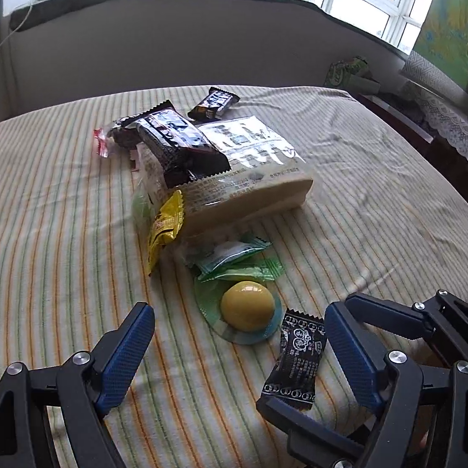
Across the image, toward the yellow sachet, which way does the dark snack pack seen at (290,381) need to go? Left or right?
left
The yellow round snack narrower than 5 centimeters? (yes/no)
yes
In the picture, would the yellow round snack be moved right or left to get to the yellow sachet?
left
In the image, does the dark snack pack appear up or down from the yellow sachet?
down
